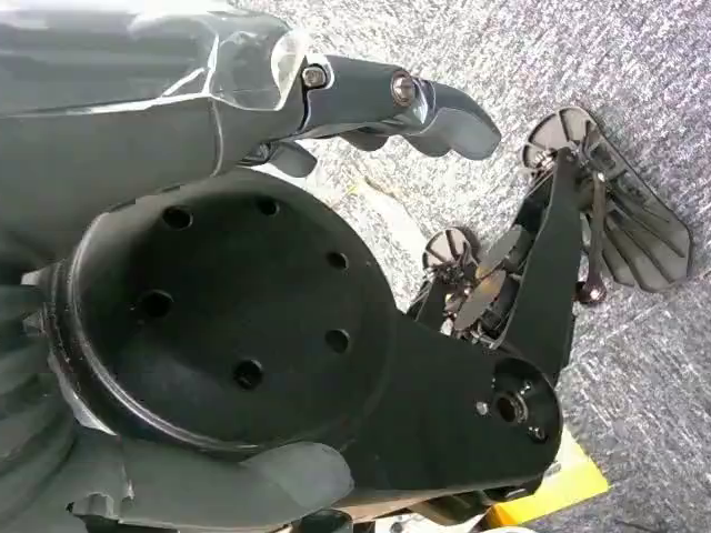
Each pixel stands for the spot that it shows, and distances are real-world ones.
A straight line from the point at [647, 91] to the point at [556, 30] would be 143mm long.
A straight line from the point at [507, 473] to the point at [478, 491] would be 17mm long.
A straight line from the point at [581, 416] to the point at [559, 99] would be 444mm long.
